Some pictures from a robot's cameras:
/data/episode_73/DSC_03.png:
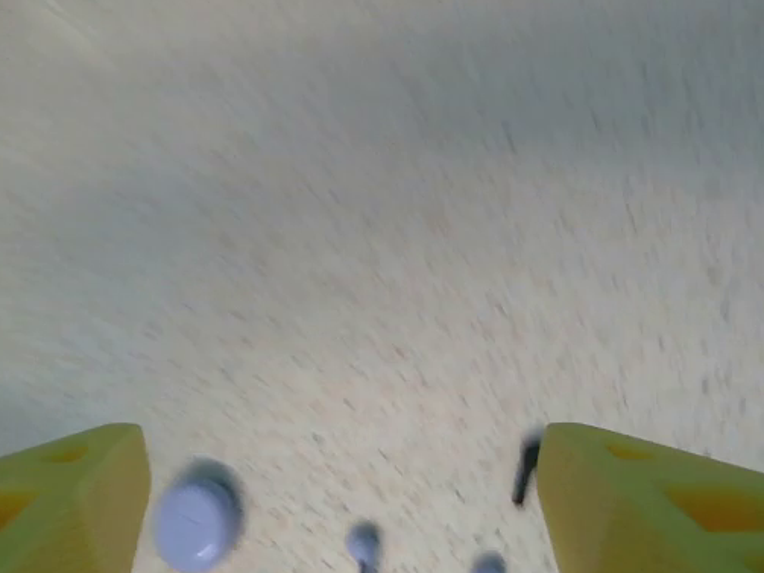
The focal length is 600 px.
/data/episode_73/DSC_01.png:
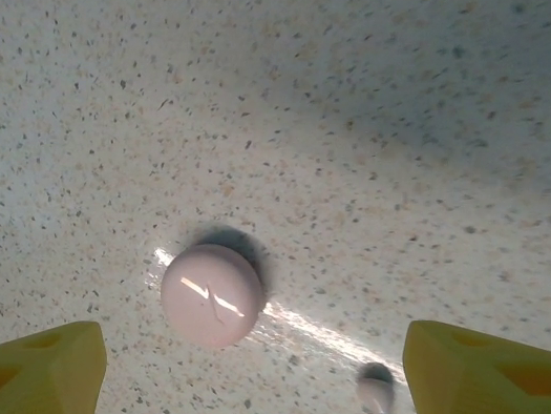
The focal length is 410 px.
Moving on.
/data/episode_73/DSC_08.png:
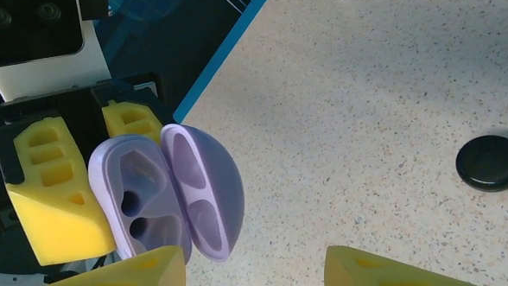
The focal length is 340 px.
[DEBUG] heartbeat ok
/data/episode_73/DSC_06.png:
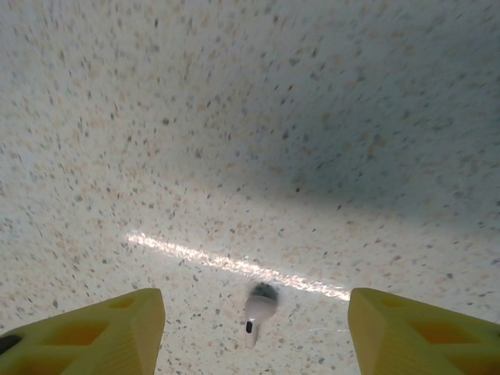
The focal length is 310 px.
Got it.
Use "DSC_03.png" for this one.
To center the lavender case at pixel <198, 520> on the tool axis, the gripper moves 8 cm to the left and 21 cm down.
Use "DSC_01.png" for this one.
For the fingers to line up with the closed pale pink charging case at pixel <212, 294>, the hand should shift 2 cm to the left.
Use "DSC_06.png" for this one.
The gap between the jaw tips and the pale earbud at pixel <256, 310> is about 7 cm.
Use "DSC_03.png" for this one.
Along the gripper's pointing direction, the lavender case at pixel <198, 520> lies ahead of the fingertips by 15 cm.
